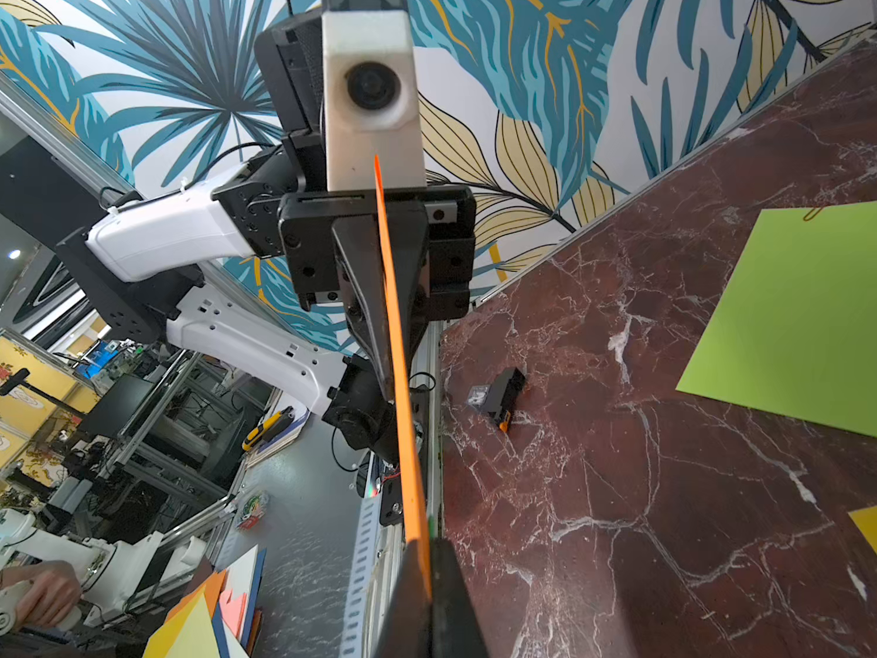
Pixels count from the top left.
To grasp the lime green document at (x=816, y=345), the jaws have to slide right.
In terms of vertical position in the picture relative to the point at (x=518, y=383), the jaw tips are further down.
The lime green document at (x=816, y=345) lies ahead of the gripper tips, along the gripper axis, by 211 millimetres.
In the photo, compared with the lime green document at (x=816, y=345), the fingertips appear lower.
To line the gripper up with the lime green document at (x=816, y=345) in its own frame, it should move 302 millimetres to the right and 57 millimetres down.
